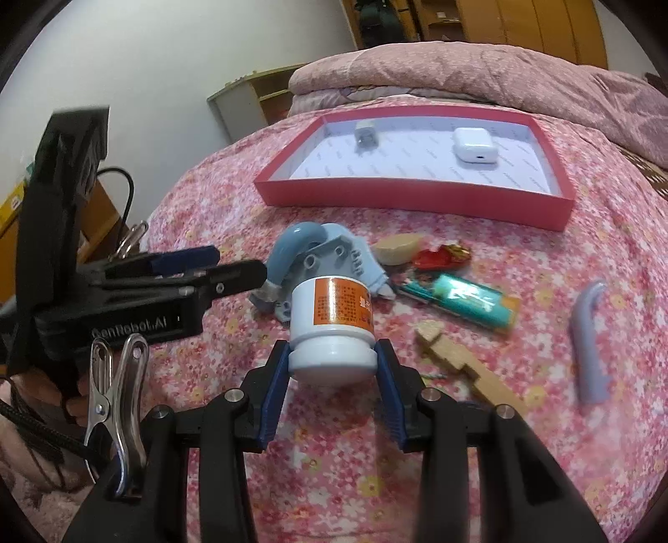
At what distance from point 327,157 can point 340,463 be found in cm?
29.4

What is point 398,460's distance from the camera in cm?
10.2

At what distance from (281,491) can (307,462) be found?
25 millimetres

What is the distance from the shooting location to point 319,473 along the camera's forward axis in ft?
0.350

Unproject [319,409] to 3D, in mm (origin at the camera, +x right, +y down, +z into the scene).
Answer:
(-8, 71, 128)

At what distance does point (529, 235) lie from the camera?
0.144 m

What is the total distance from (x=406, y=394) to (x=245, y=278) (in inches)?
4.22

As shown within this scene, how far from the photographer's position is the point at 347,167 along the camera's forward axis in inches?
9.86

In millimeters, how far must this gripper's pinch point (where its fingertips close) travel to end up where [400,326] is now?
41

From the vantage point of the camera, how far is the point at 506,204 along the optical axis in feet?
0.462

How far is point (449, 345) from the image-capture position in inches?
4.80

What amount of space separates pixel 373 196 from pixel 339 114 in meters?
0.195

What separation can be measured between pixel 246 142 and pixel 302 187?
1.209 ft

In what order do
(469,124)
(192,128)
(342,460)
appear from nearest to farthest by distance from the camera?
(342,460), (469,124), (192,128)

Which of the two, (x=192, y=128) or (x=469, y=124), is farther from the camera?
(x=192, y=128)

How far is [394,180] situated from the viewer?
0.166 m

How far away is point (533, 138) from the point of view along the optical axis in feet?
0.604

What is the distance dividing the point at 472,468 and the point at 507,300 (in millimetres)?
92

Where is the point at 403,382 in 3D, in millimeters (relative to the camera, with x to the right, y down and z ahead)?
(25, 36, 85)

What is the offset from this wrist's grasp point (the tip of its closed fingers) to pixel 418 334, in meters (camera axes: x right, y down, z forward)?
(0.044, -0.008, 0.001)

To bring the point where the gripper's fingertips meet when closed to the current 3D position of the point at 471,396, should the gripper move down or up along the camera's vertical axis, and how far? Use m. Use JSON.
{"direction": "down", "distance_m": 0.023}

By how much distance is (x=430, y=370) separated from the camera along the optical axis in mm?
124

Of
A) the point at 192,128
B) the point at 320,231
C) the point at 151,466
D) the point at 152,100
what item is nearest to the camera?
the point at 151,466

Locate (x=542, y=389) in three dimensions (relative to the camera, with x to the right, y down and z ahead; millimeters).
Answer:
(110, 57, 93)

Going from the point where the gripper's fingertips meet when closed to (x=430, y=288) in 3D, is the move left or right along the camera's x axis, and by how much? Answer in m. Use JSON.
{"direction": "right", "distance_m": 0.054}

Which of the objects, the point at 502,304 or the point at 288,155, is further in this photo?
the point at 288,155

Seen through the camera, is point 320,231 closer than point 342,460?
No
